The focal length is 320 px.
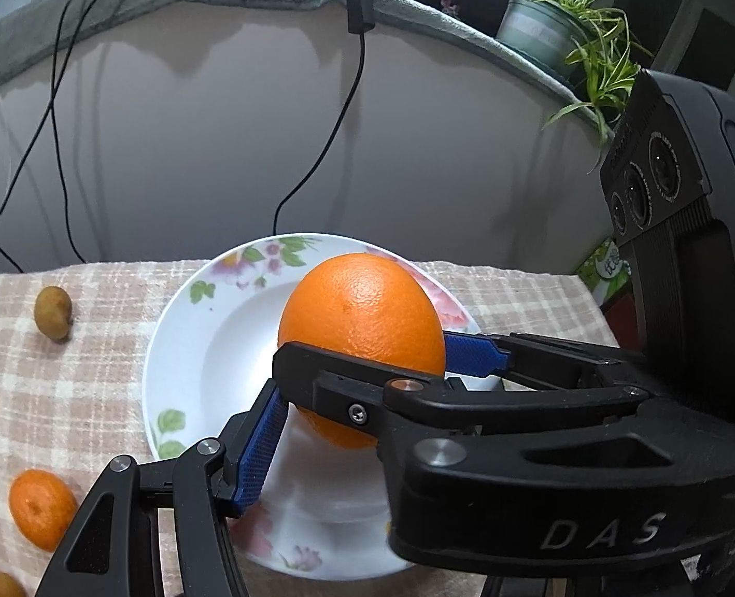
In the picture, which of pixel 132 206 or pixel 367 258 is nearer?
pixel 367 258

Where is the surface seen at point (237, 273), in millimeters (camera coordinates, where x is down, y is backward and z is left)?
(-13, -159, 69)

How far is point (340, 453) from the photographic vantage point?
5.58 inches

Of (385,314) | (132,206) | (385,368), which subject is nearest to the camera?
(385,368)

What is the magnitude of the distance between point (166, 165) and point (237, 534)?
0.317m

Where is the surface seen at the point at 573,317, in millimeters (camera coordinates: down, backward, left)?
(20, -297, -225)

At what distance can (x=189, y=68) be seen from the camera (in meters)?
0.187

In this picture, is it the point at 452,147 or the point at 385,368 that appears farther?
the point at 452,147

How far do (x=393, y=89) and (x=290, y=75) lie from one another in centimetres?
10.0

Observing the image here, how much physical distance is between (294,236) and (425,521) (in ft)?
0.547

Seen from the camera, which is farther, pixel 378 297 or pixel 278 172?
pixel 278 172

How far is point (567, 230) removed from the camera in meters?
0.544

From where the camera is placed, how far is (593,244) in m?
0.622

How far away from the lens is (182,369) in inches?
4.80

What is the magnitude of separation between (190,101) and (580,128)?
0.489 m

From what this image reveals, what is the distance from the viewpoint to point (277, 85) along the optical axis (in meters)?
0.231

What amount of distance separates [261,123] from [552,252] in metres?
0.597

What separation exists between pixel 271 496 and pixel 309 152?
0.301 meters

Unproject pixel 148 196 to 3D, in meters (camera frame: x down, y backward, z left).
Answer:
(-0.111, -0.271, 0.234)

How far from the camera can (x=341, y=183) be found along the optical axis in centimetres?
34.5

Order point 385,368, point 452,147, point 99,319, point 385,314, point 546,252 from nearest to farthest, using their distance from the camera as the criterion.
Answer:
point 385,368, point 385,314, point 99,319, point 452,147, point 546,252

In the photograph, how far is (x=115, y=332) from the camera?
13.9 cm

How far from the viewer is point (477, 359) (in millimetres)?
135
